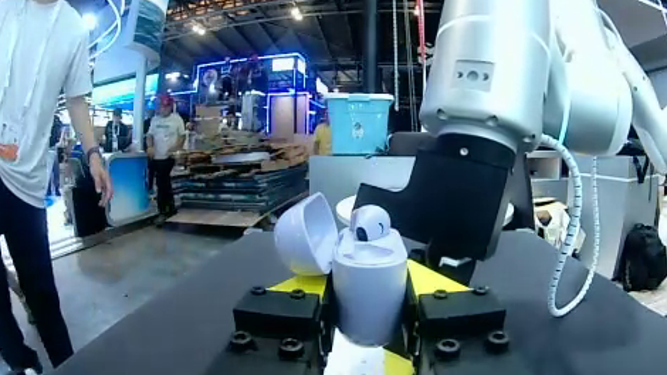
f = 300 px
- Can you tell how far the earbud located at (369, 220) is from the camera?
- ~101 millimetres
